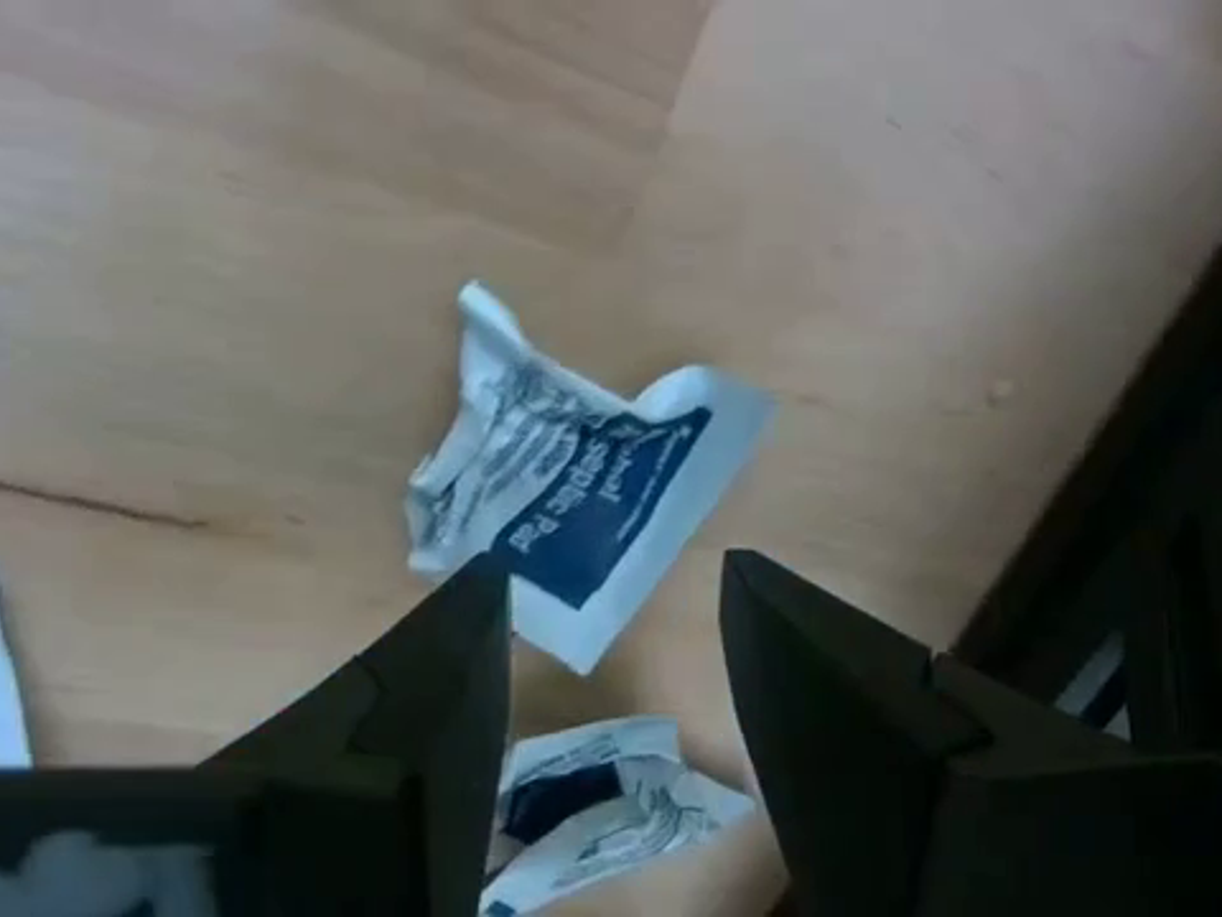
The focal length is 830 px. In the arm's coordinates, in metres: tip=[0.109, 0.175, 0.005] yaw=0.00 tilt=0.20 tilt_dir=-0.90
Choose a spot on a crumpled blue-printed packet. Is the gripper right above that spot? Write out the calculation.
Crumpled blue-printed packet: at (574, 497)
Spot straight below the gripper: (621, 538)
Offset right in the picture ≈ -0.007 m
Offset up in the picture ≈ 0.008 m
Picture right, in the arm's axes = (cos(yaw), sin(yaw)) = (cos(0.00), sin(0.00)) = (1.000, 0.000)
Picture up, in the arm's axes = (-sin(yaw), cos(yaw)) = (0.000, 1.000)
Move = offset right × picture right + offset up × picture up = -0.007 × (1.000, 0.000) + 0.008 × (0.000, 1.000) = (-0.007, 0.008) m
Goal = tip + move = (0.109, 0.175) + (-0.007, 0.008) = (0.102, 0.183) m
Distance to move = √((-0.007)² + 0.008²) = 0.011 m
Lined up (within 0.02 m)? 0.011 < 0.02, so yes
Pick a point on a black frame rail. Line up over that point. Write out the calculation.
Black frame rail: at (1172, 485)
Spot straight below the gripper: (621, 538)
Offset right in the picture ≈ 0.079 m
Offset up in the picture ≈ 0.009 m
Picture right, in the arm's axes = (cos(yaw), sin(yaw)) = (cos(0.00), sin(0.00)) = (1.000, 0.000)
Picture up, in the arm's axes = (-sin(yaw), cos(yaw)) = (0.000, 1.000)
Move = offset right × picture right + offset up × picture up = 0.079 × (1.000, 0.000) + 0.009 × (0.000, 1.000) = (0.079, 0.009) m
Goal = tip + move = (0.109, 0.175) + (0.079, 0.009) = (0.188, 0.184) m
Distance to move = √(0.079² + 0.009²) = 0.080 m
Lined up already (within 0.02 m)? 0.080 ≥ 0.02, so no
